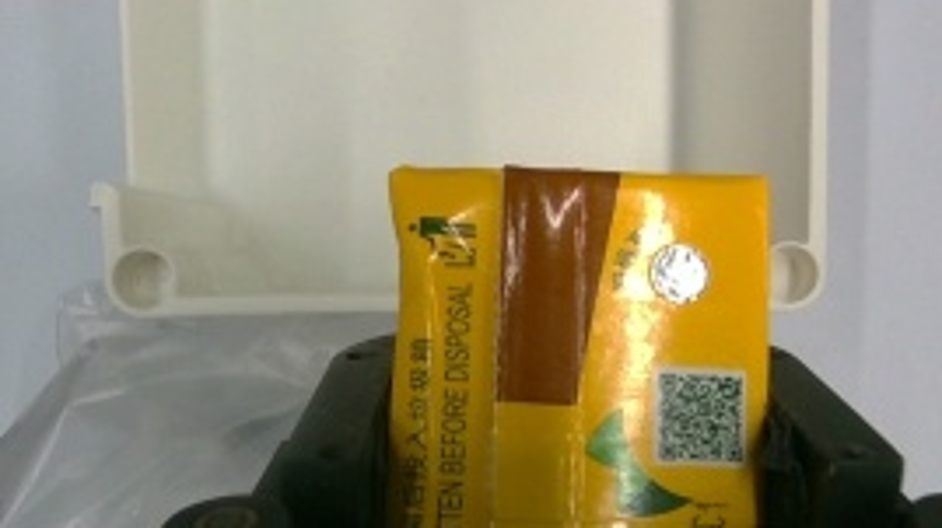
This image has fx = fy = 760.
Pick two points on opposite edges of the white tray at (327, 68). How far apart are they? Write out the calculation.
Real span: about 21.3 cm
Edge pixels: (127, 132), (824, 132)
Span in pixels = 824 - 127 = 697 px
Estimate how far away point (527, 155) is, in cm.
27.6
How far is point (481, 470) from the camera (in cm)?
8.4
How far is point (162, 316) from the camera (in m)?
0.197
